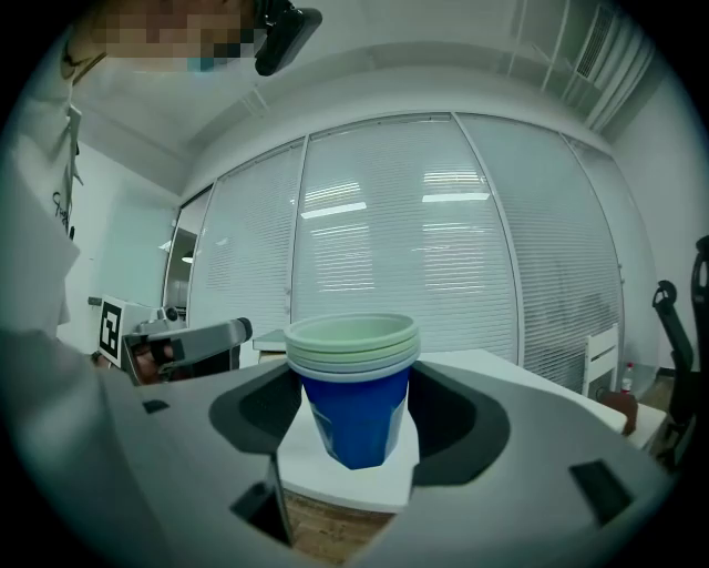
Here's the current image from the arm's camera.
relative depth pixel column 223, row 142 wrt pixel column 459, row 293: 842 mm.
true distance pixel column 451, row 220 to pixel column 223, row 142: 2750 mm.
pixel column 401, row 225 depth estimate: 764 mm.
pixel column 317, row 397 distance to camera: 79 mm.
